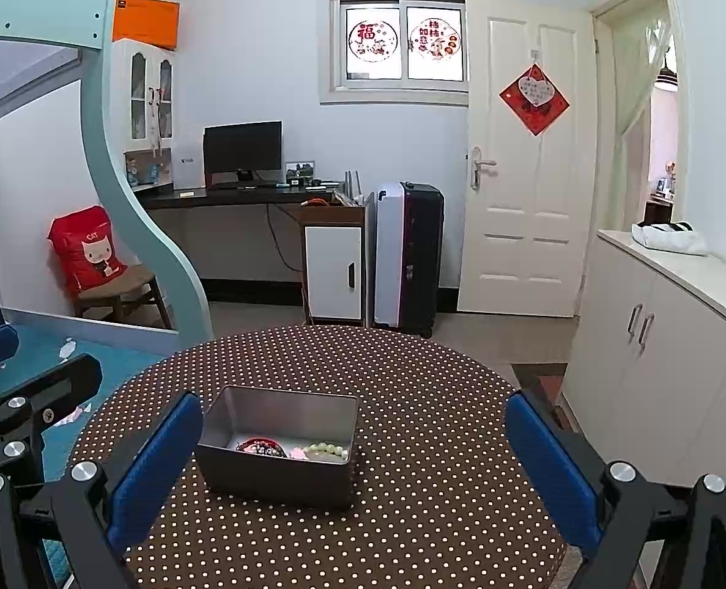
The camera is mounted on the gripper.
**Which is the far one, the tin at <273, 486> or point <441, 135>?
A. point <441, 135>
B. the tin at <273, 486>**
A.

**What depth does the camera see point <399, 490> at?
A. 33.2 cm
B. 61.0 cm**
A.

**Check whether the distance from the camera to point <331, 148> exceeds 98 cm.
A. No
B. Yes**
B.

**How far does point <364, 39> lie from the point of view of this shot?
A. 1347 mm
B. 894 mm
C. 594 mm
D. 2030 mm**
D.

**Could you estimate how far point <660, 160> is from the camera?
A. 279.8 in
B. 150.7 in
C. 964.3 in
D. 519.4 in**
B.

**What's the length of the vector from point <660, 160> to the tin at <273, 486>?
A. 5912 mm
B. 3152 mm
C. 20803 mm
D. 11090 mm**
A.

